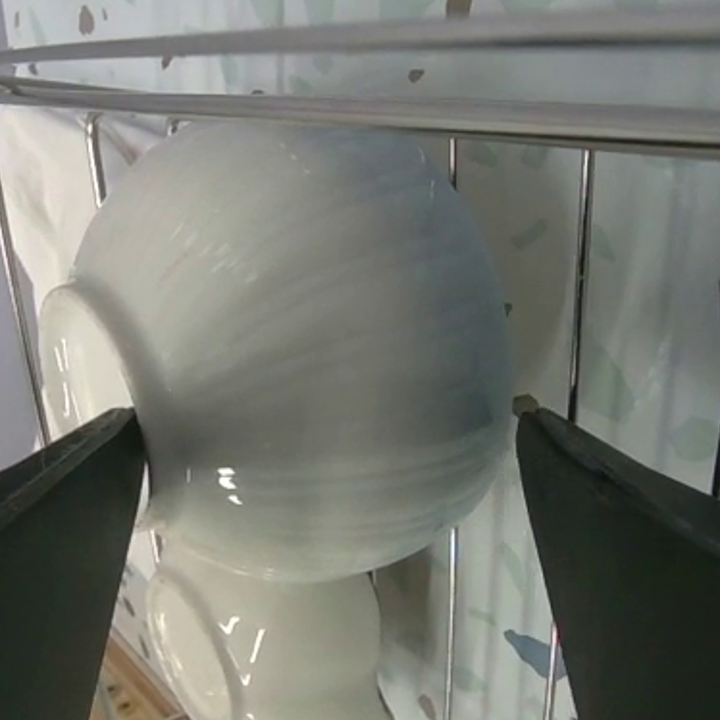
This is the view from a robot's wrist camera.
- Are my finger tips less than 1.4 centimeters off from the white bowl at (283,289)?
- no
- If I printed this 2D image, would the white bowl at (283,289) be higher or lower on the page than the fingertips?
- higher
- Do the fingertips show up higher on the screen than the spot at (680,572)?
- yes
